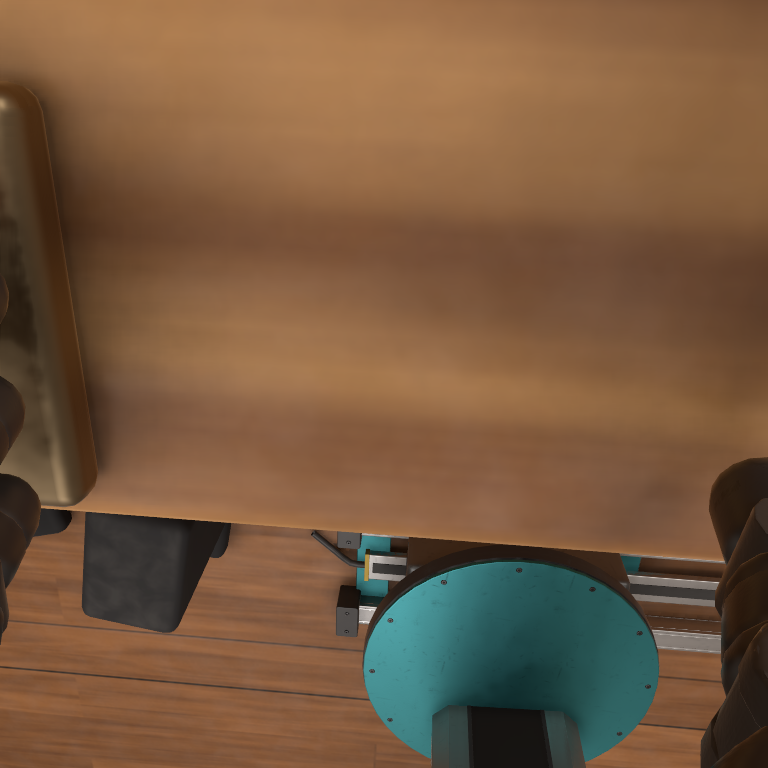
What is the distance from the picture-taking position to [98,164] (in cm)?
14.0

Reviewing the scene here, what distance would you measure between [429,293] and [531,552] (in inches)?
34.85

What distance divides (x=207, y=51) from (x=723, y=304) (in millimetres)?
111

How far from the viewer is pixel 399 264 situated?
0.14 metres

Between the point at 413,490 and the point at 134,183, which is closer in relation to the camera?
the point at 134,183

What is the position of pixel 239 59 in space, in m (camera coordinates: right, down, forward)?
(-0.026, -0.059, 0.130)

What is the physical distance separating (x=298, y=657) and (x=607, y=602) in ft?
2.25

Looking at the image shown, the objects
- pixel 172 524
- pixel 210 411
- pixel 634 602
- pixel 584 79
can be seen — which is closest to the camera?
pixel 584 79

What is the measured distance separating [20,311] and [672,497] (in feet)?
0.48

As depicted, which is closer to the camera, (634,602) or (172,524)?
(172,524)

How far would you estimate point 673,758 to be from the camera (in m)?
1.45

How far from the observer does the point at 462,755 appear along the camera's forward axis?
39.42 inches

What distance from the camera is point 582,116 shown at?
130 mm

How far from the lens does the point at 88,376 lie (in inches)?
6.29

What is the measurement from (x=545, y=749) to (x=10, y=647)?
1.09m

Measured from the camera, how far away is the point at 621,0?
0.398ft

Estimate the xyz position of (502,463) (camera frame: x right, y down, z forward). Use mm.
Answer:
(27, 18, 162)

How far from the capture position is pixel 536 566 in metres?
0.96

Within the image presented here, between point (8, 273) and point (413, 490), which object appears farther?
point (413, 490)

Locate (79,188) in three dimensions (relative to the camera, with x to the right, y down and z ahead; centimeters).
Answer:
(-6.1, -3.9, 14.2)

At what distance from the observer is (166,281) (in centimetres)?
14.9

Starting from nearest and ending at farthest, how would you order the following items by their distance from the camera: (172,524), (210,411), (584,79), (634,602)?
(584,79)
(210,411)
(172,524)
(634,602)

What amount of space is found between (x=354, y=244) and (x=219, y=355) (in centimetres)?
3.9
